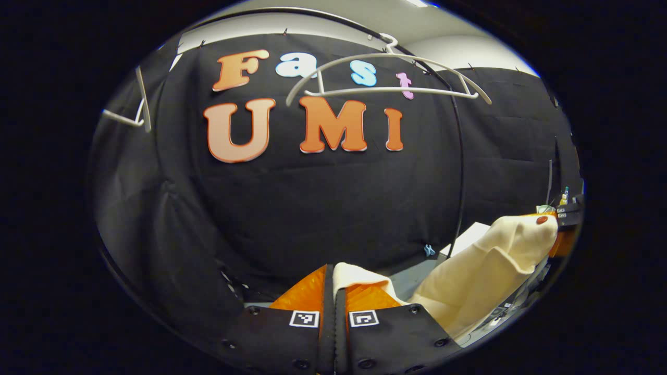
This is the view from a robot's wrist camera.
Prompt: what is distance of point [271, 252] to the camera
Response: 73.9 cm

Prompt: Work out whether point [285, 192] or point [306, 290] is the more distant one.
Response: point [285, 192]

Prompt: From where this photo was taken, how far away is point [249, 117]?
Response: 60.4 cm

